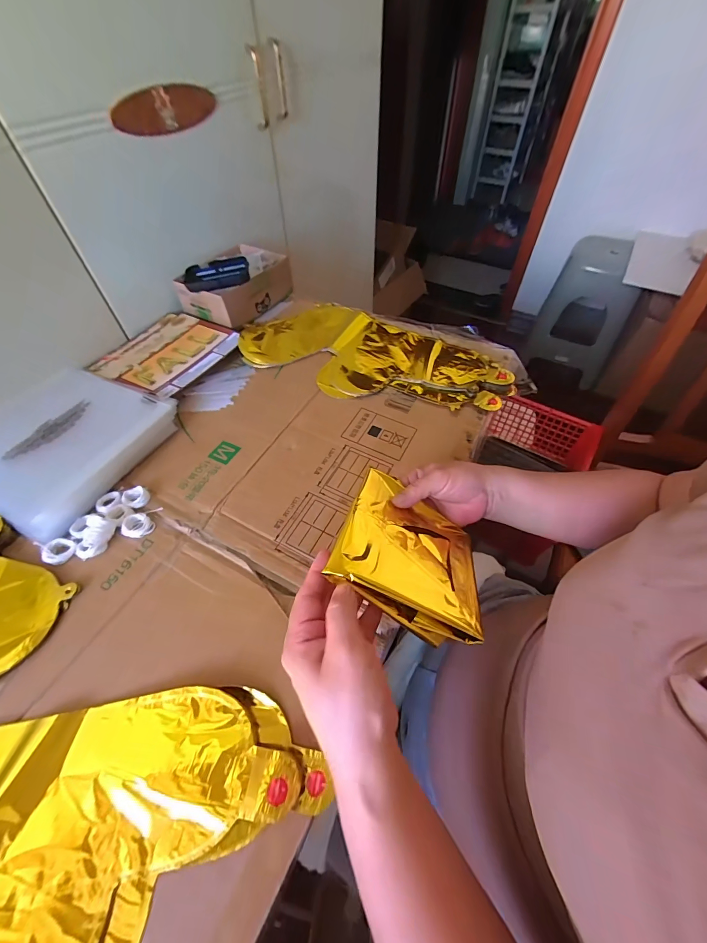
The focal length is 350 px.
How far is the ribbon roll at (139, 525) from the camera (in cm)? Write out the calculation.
Endpoints: (120, 525), (155, 525)
Actual size ≈ 3.9 cm
Apparent size = 155 - 120 = 35 px
Depth = focal length × actual size / apparent size = 350 × 3.9 / 35 = 39.0 cm
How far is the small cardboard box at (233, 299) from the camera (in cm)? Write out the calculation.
Endpoints: (186, 313), (288, 258)
Actual size ≈ 21.8 cm
Apparent size = √((288 - 186)² + (313 - 258)²) = 116 px
Depth = focal length × actual size / apparent size = 350 × 21.8 / 116 = 65.8 cm
